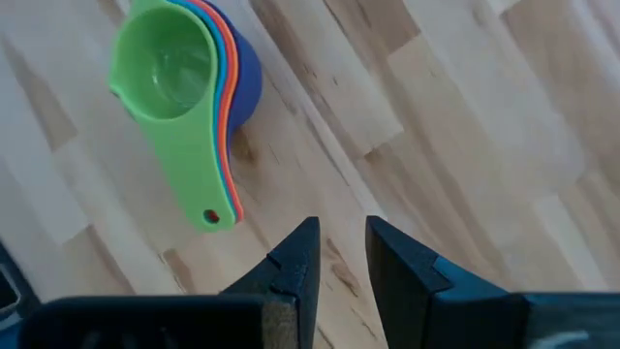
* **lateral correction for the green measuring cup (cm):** left 10.6
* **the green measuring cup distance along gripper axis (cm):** 11.3
